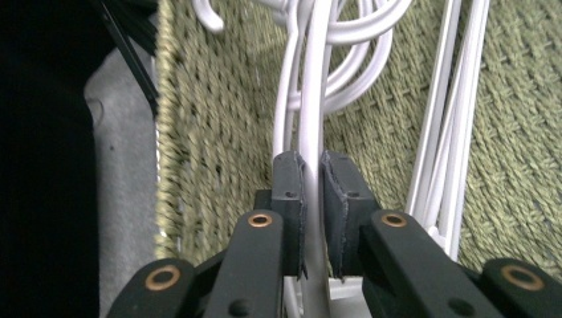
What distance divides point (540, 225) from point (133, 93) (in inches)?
51.17

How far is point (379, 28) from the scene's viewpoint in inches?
3.92

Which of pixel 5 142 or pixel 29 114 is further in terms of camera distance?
pixel 29 114

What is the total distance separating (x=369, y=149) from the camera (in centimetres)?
20.1

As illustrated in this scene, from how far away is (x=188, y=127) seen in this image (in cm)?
12.6

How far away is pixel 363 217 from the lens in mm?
76

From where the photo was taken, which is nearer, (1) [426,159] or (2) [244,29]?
(1) [426,159]

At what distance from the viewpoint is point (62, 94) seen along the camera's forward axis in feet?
3.333

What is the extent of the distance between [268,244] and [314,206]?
1.20 inches

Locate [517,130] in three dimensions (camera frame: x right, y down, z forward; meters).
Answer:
(0.144, -0.017, 0.175)

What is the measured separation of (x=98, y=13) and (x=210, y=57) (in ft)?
3.612

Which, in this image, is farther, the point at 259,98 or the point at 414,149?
the point at 259,98

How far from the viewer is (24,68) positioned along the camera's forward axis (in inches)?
35.52

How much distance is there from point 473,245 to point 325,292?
0.126 metres

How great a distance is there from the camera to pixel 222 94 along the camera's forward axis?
171 millimetres

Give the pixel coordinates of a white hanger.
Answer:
(309, 125)

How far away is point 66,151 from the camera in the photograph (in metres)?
0.958

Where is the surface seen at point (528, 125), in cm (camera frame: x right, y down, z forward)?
(15.0, -2.1, 17.4)
